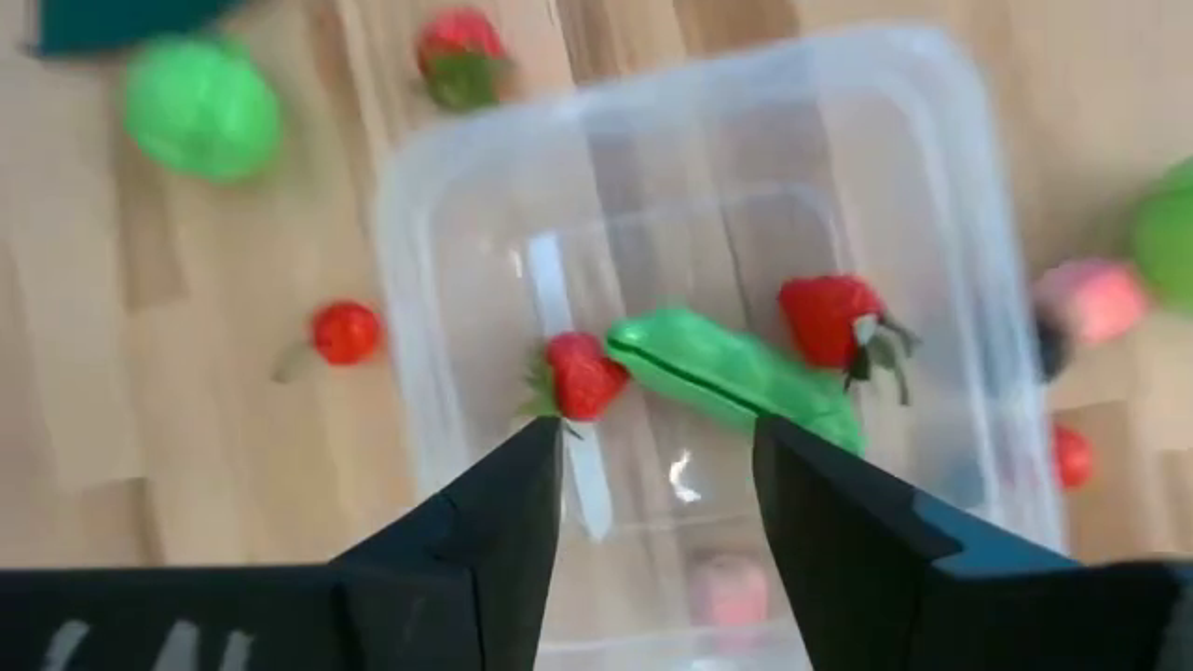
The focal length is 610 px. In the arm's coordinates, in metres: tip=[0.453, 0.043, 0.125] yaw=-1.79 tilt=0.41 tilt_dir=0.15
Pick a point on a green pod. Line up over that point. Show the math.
Green pod: at (727, 379)
Spot straight below the gripper: (682, 398)
Offset right in the image ≈ 0.015 m
Offset up in the image ≈ 0.006 m
Image right, in the arm's axes = (cos(yaw), sin(yaw)) = (cos(-1.79), sin(-1.79)) = (-0.217, -0.976)
Image up, in the arm's axes = (-sin(yaw), cos(yaw)) = (0.976, -0.217)
Move = offset right · image right + offset up · image up = 0.015 · (-0.217, -0.976) + 0.006 · (0.976, -0.217) = (0.003, -0.016) m
Goal = tip + move = (0.453, 0.043) + (0.003, -0.016) = (0.456, 0.027) m
Distance to move = √(0.003² + (-0.016)²) = 0.016 m
Lined up before moving (within 0.02 m)? 0.016 < 0.02, so yes
